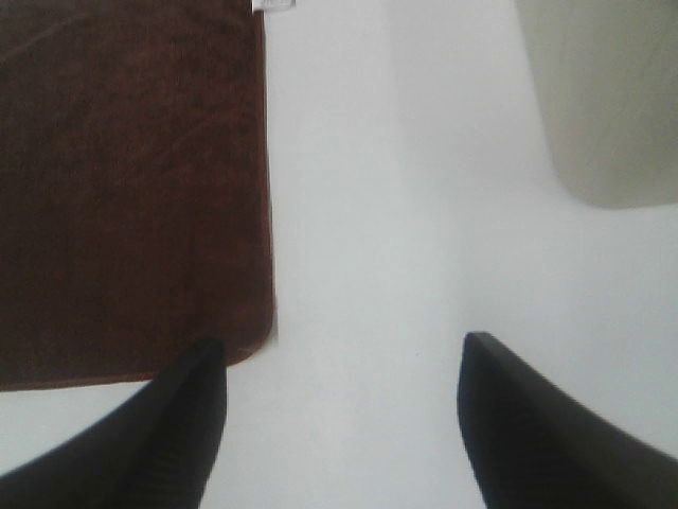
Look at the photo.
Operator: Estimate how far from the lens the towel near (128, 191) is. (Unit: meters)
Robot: Roughly 0.359 m from the viewpoint.
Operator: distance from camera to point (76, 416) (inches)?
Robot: Maybe 12.7 in.
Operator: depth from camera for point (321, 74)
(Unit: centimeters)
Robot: Approximately 37.3 cm.
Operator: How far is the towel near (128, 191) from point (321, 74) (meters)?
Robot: Best guess: 0.154 m.
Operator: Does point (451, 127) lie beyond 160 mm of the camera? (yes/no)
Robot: yes
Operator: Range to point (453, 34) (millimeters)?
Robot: About 365 mm.
